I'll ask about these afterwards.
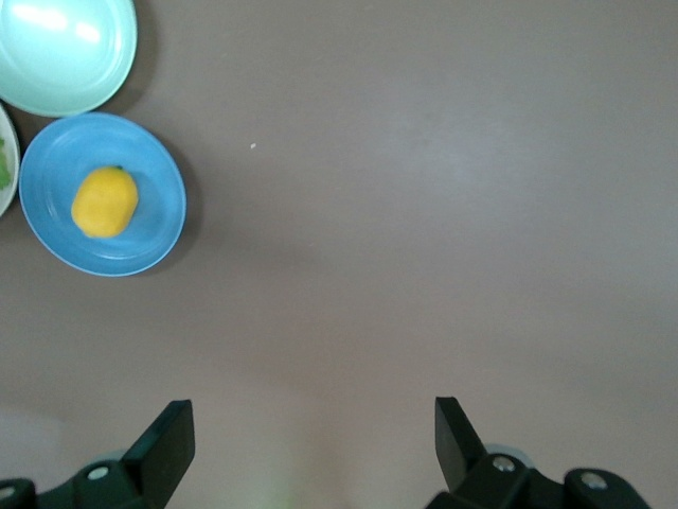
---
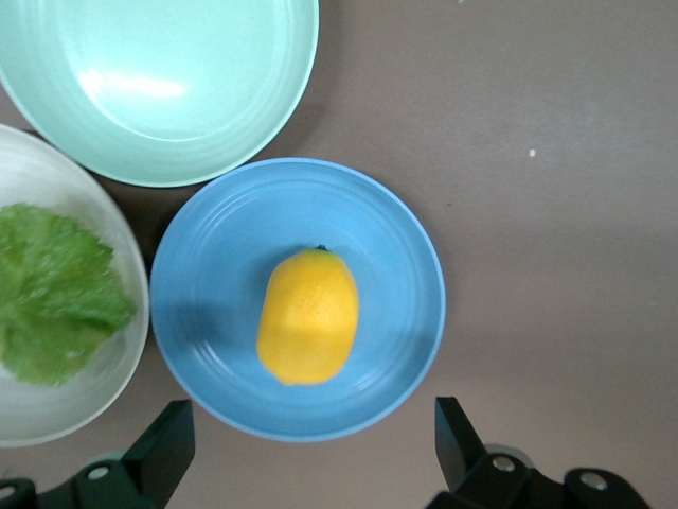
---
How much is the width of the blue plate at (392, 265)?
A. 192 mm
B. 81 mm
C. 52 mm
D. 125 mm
A. 192 mm
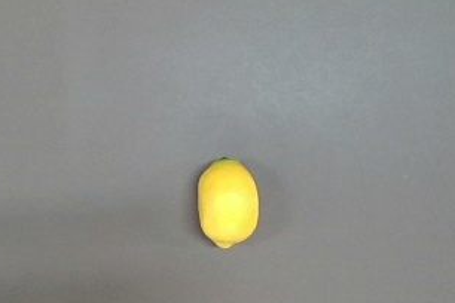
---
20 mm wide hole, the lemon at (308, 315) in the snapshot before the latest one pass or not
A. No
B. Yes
A. No
